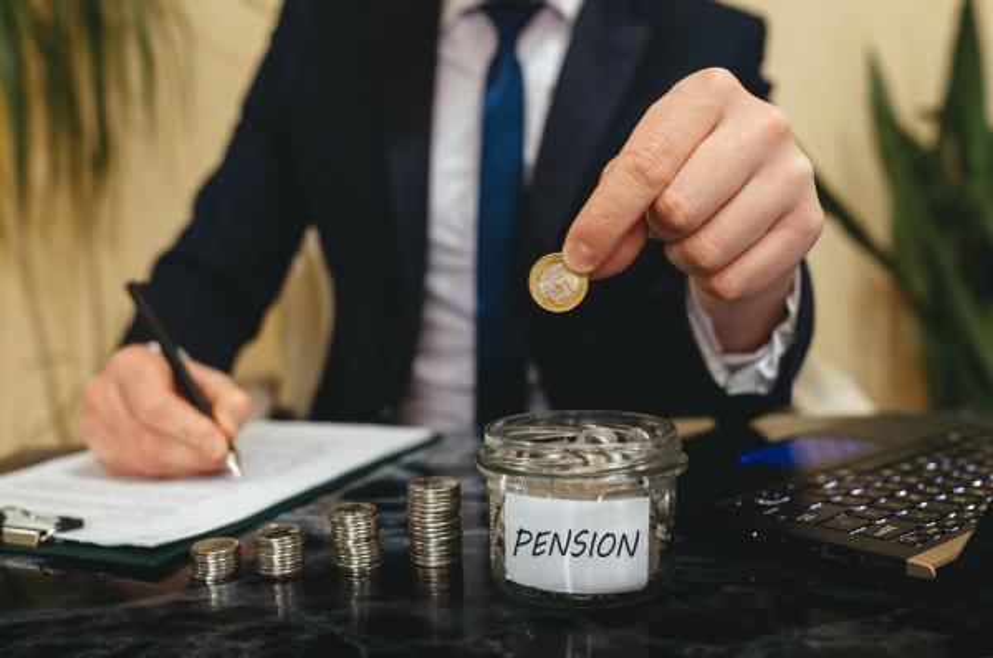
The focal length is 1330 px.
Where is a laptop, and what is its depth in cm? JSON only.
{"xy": [868, 495], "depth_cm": 58.5}
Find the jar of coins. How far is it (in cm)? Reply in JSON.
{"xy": [581, 505], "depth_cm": 50.6}
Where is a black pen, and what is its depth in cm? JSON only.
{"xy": [177, 366], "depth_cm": 74.1}
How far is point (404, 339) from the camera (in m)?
1.018
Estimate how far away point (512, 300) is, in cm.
98.5
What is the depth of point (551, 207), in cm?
93.7
